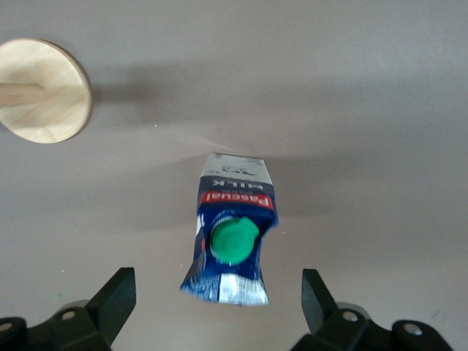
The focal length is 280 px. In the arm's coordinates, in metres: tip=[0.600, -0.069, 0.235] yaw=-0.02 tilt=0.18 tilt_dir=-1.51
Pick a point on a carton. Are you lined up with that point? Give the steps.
Carton: pixel (232, 232)
Spot straight below the gripper: (220, 250)
Gap right in the image ≈ 0.010 m
Gap up in the image ≈ 0.012 m
Image right, in the arm's axes = (cos(yaw), sin(yaw)) = (cos(-0.02), sin(-0.02)) = (1.000, -0.020)
Image up, in the arm's axes = (-sin(yaw), cos(yaw)) = (0.020, 1.000)
Move = gap right * image right + gap up * image up = 0.010 * (1.000, -0.020) + 0.012 * (0.020, 1.000) = (0.010, 0.012) m
New position = tip + move = (0.600, -0.069) + (0.010, 0.012) = (0.610, -0.057) m
Distance to move = sqrt(0.010^2 + 0.012^2) = 0.016 m
Lined up (within 0.02 m)? 0.016 < 0.02, so yes
